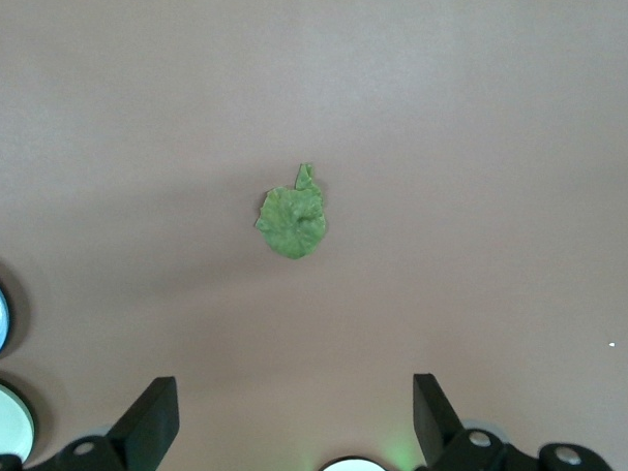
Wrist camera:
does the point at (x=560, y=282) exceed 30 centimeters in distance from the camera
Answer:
Yep
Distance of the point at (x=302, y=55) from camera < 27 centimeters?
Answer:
Nope
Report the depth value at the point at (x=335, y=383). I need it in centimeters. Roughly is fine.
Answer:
Maybe 66 centimeters.
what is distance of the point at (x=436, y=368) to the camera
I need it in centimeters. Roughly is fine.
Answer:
I'd say 66 centimeters.
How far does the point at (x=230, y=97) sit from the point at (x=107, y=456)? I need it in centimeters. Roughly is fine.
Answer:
Close to 50 centimeters.
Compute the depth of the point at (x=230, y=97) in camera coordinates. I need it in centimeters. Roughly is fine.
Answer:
Maybe 53 centimeters.
